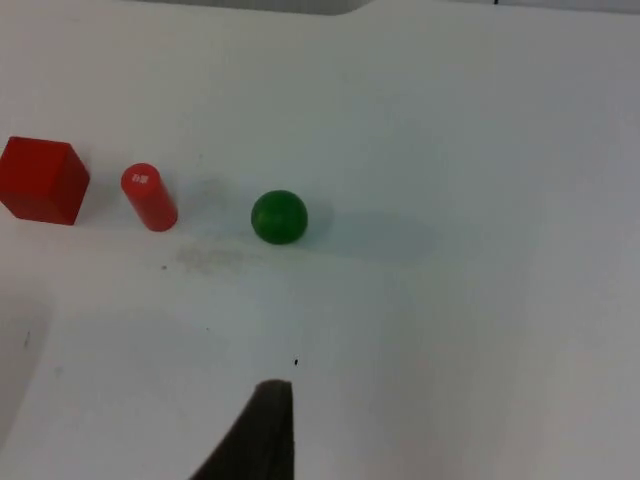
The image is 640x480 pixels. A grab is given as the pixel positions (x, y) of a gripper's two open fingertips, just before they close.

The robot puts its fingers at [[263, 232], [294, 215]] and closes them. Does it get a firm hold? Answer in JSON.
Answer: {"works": false, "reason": "too_narrow"}

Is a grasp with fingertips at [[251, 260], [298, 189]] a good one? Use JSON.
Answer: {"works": true}

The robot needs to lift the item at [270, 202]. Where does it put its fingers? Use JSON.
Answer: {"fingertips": [[236, 248], [319, 200]]}

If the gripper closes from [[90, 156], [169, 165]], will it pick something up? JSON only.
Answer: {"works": false, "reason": "misses"}

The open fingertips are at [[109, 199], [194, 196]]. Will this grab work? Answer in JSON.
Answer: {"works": true}

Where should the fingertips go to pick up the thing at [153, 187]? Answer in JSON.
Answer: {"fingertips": [[120, 214], [181, 187]]}

